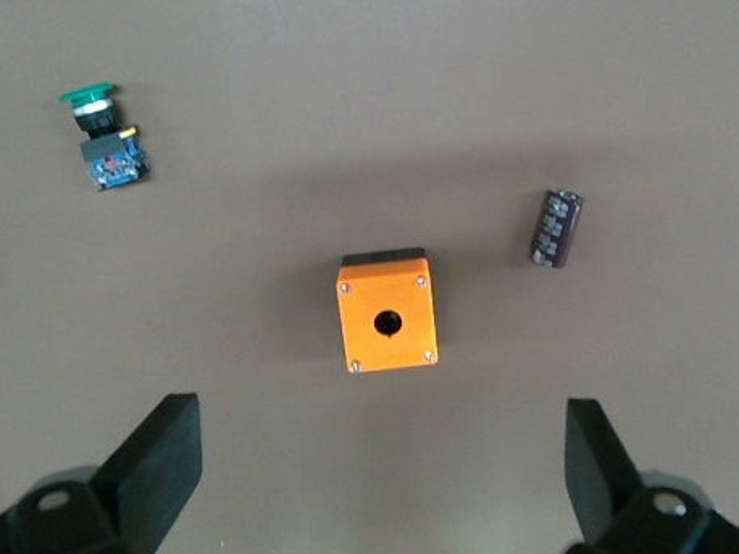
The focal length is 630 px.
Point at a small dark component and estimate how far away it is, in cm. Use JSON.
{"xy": [554, 228], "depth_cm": 52.1}
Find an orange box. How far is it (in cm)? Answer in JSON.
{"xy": [388, 312], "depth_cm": 50.0}
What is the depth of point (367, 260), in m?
0.519
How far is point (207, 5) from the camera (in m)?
0.484
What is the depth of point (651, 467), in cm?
60.8
